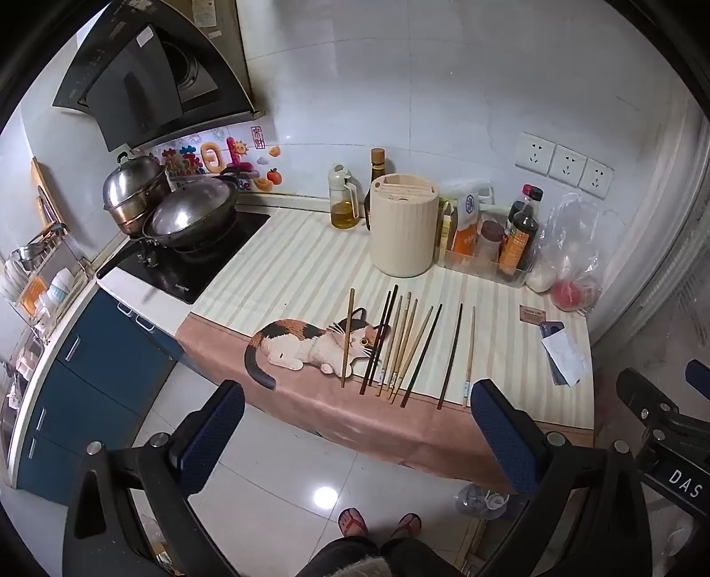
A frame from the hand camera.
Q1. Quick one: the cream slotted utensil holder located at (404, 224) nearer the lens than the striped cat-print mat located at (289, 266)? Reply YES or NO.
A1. YES

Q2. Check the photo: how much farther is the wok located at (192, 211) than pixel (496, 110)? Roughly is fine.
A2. 20 cm

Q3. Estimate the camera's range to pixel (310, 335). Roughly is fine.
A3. 53 cm

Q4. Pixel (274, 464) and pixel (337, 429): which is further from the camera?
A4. Pixel (274, 464)

